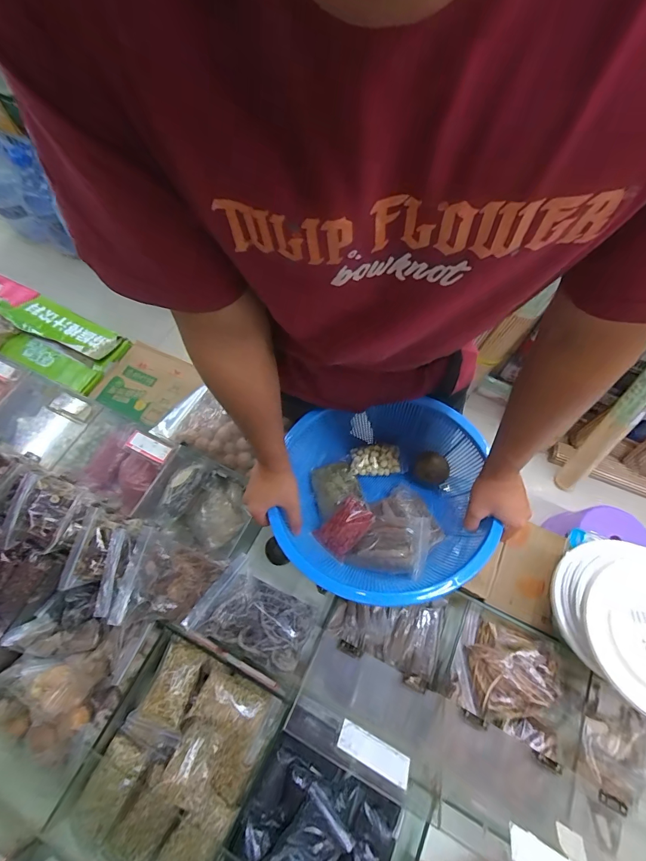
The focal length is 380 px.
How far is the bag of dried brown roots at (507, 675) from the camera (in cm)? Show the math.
Edge pixels: (470, 606), (558, 762)
Physical size ≈ 29.5 cm
Size in pixels = √((558 - 470)² + (762 - 606)²) = 179 px
Distance from the camera = focal length × physical size / size in pixels = 380 × 29.5 / 179 = 62.6 cm
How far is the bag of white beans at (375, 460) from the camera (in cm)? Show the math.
Edge pixels: (349, 460), (399, 459)
Physical size ≈ 9.2 cm
Size in pixels = √((399 - 349)² + (460 - 459)²) = 50 px
Distance from the camera = focal length × physical size / size in pixels = 380 × 9.2 / 50 = 69.9 cm
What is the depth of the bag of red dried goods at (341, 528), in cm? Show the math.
Edge pixels: (366, 504), (327, 550)
Physical size ≈ 10.3 cm
Size in pixels = √((366 - 327)² + (550 - 504)²) = 60 px
Distance from the camera = focal length × physical size / size in pixels = 380 × 10.3 / 60 = 65.2 cm
